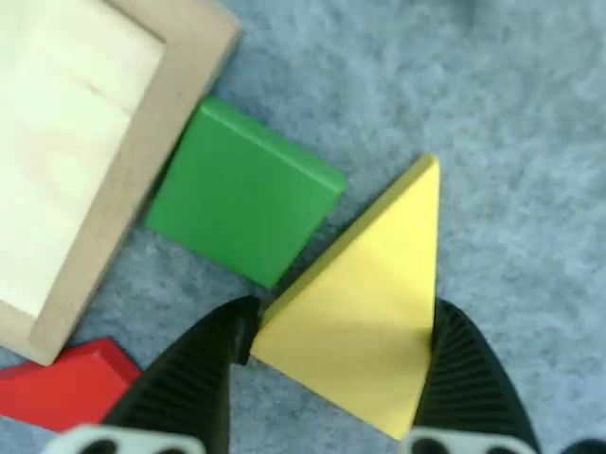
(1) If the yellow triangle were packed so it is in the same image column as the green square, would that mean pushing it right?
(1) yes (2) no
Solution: 2
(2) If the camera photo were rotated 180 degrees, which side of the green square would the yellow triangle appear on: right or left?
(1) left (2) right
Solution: 1
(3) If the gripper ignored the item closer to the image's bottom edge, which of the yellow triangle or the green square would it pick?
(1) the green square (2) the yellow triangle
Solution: 1
